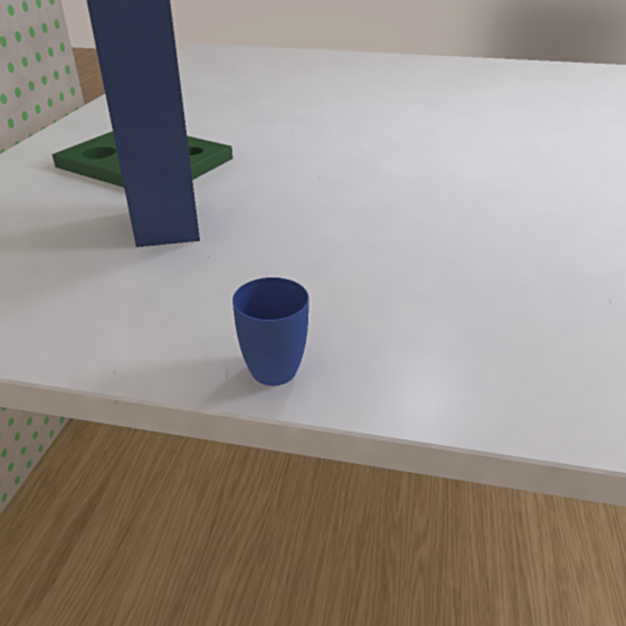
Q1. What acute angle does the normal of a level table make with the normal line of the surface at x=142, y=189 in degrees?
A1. 90

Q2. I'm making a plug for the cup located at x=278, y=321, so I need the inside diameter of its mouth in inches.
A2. 2

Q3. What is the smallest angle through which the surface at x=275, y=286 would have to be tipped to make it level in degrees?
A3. 89

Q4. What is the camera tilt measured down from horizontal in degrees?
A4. 36

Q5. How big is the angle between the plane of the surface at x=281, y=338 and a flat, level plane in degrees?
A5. 88

